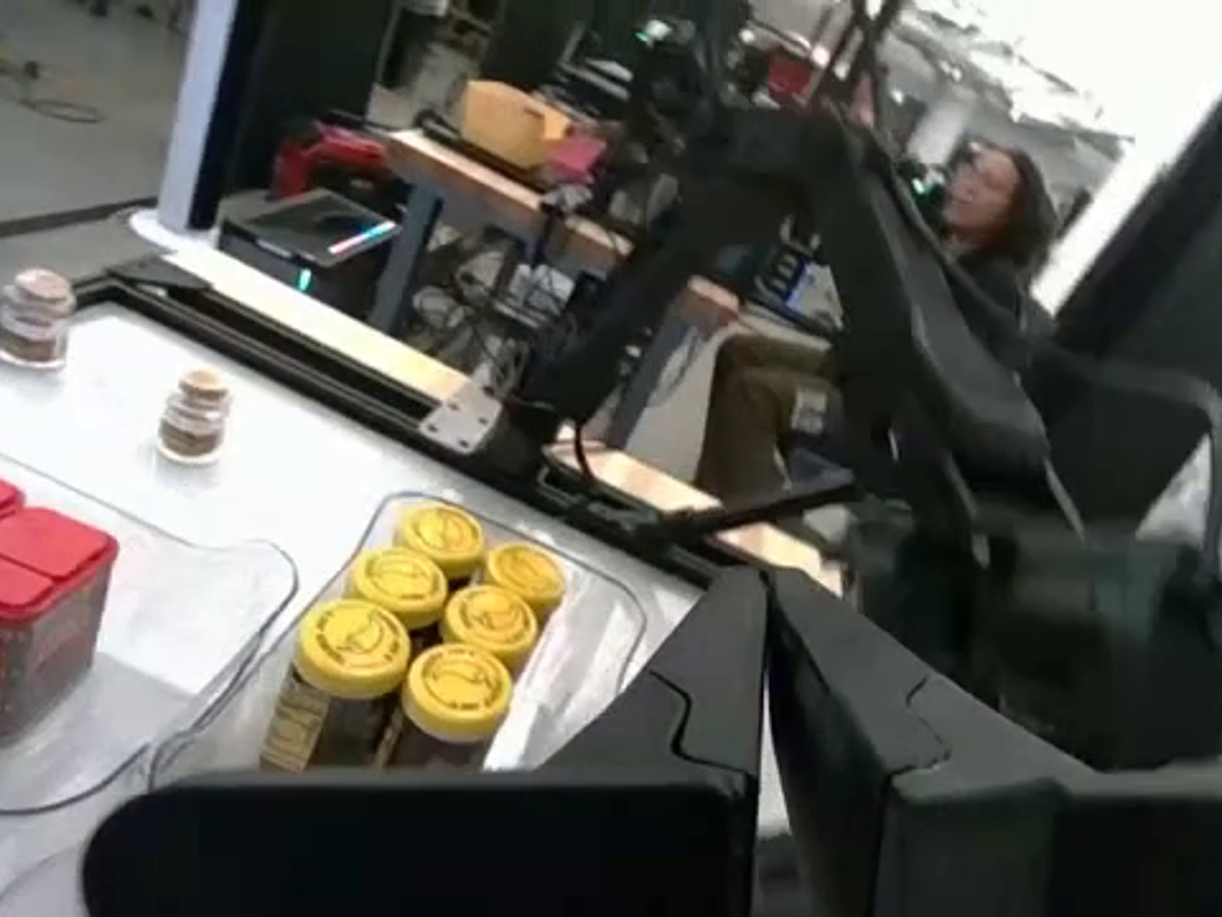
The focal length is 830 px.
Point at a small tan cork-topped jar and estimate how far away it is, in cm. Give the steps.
Position in the image: (197, 403)
Edge pixels: (184, 462), (207, 370)
Size in the image = √((207 - 184)² + (462 - 370)²) = 95 px
Physical size ≈ 6.8 cm
Depth = focal length · physical size / size in the image = 830 · 6.8 / 95 = 59.4 cm
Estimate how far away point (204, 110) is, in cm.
266.8
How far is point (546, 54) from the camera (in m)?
3.38
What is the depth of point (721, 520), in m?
0.74
